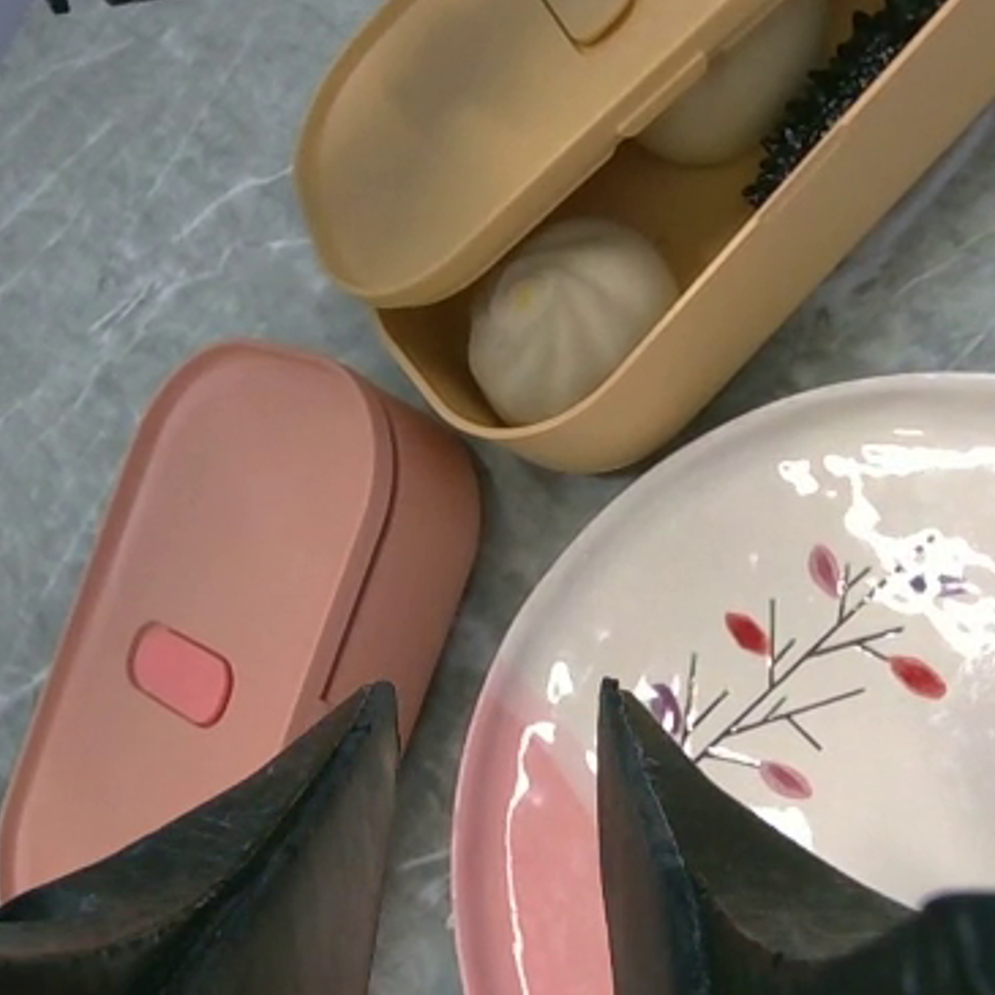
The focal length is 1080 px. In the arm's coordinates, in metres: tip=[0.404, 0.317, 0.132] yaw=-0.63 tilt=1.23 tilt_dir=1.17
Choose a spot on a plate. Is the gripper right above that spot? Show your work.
Plate: at (990, 631)
Where the gripper would land: (784, 777)
Gap right in the picture ≈ 0.047 m
Gap up in the picture ≈ 0.027 m
Picture right, in the arm's axes = (cos(yaw), sin(yaw)) = (cos(-0.63), sin(-0.63)) = (0.808, -0.589)
Picture up, in the arm's axes = (-sin(yaw), cos(yaw)) = (0.589, 0.808)
Move = gap right × picture right + gap up × picture up = 0.047 × (0.808, -0.589) + 0.027 × (0.589, 0.808) = (0.054, -0.006) m
New position = tip + move = (0.404, 0.317) + (0.054, -0.006) = (0.458, 0.311) m
Distance to move = √(0.054² + (-0.006)²) = 0.054 m
Lined up (within 0.02 m)? 0.054 ≥ 0.02, so no
